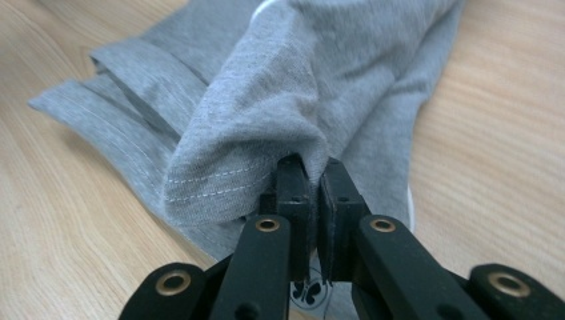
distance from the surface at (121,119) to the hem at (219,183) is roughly 110 mm
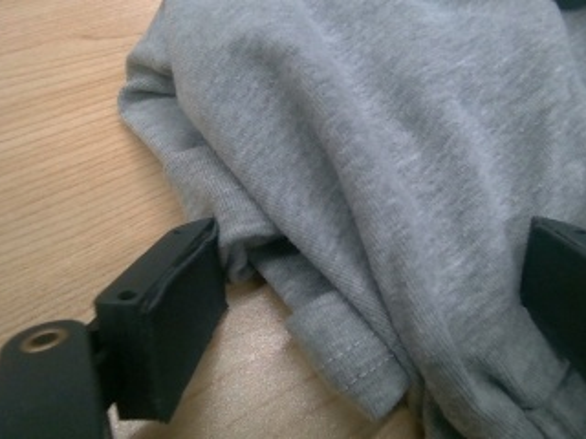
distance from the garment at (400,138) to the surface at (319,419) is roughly 70 mm
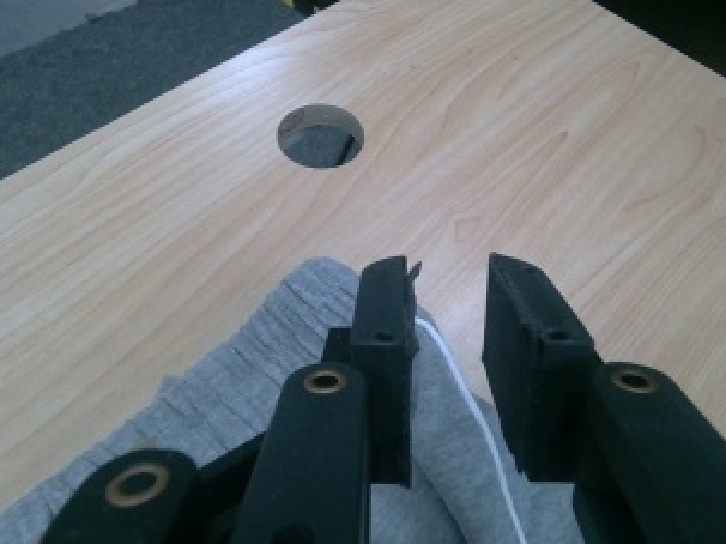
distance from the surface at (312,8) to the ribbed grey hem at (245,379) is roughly 1286 mm
